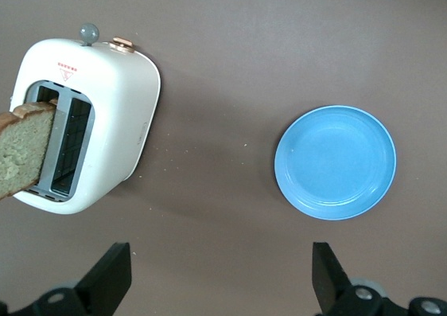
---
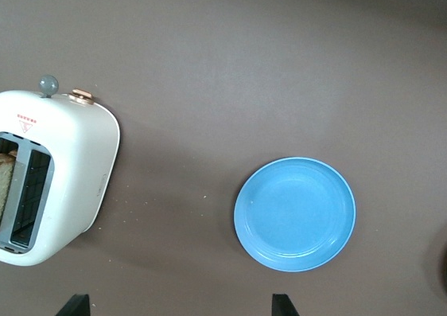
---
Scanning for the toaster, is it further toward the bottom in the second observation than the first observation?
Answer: Yes
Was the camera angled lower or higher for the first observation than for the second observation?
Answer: Lower
